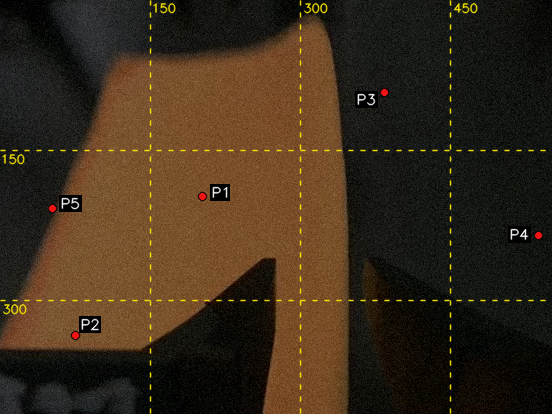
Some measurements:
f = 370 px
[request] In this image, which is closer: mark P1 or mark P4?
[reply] mark P4
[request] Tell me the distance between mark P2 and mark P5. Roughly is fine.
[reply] 107 mm
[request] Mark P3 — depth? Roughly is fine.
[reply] 263 mm
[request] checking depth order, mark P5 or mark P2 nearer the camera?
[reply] mark P2
